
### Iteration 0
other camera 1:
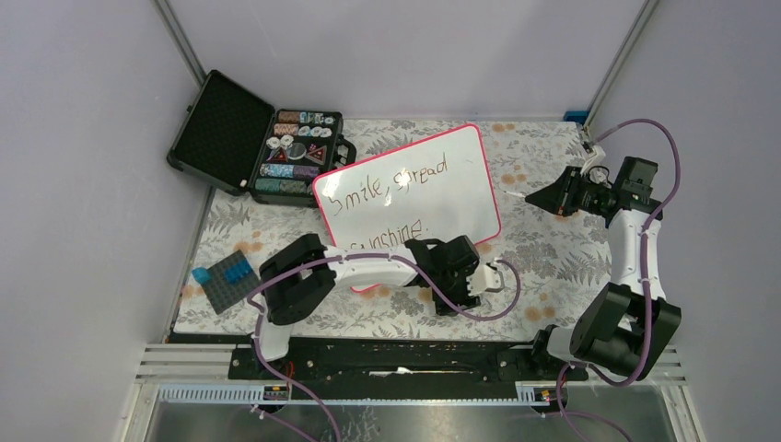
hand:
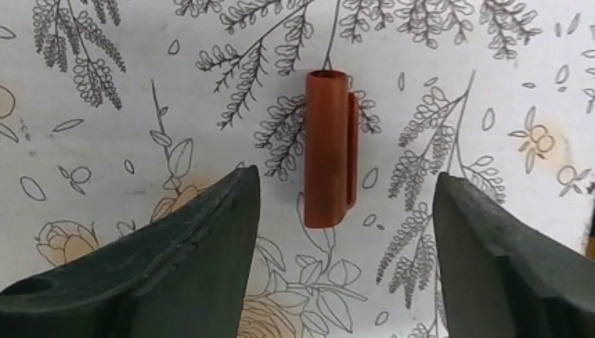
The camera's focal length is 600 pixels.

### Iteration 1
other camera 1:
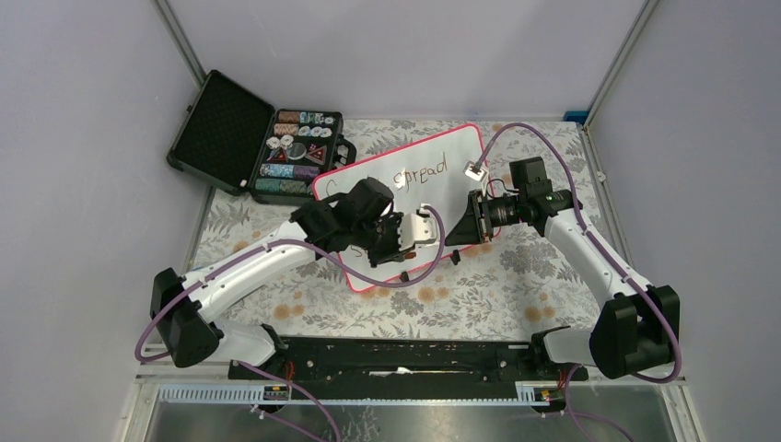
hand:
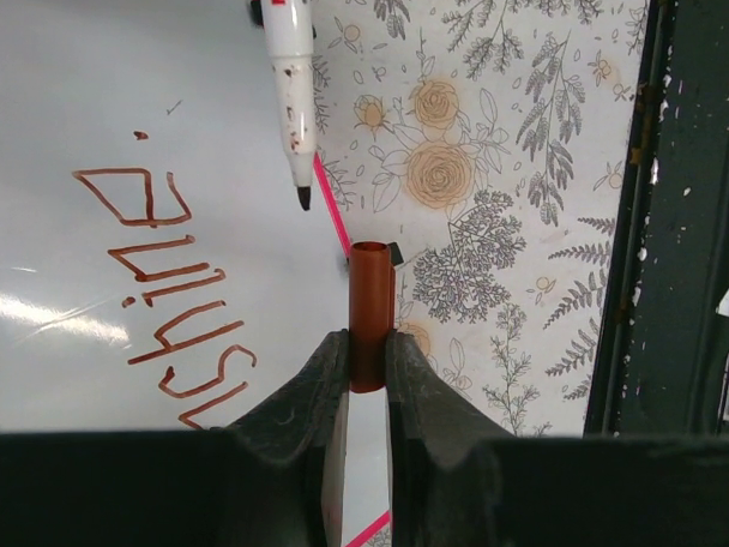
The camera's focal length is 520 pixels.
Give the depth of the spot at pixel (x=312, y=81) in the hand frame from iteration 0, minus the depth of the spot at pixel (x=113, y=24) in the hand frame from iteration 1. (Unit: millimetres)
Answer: -81 mm
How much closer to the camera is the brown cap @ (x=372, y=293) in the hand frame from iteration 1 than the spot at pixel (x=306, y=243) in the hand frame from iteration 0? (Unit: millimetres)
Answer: 43 mm
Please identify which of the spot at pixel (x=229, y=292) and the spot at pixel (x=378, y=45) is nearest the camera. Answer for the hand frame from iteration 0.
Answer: The spot at pixel (x=229, y=292)
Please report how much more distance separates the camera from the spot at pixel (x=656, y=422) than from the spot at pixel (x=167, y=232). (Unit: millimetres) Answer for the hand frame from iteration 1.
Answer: 78 mm
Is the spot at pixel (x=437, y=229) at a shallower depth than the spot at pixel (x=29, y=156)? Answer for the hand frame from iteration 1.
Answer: No
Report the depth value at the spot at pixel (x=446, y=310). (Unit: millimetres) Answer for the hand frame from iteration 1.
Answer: 318 mm
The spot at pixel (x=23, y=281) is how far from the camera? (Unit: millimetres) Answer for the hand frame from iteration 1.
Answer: 196 mm
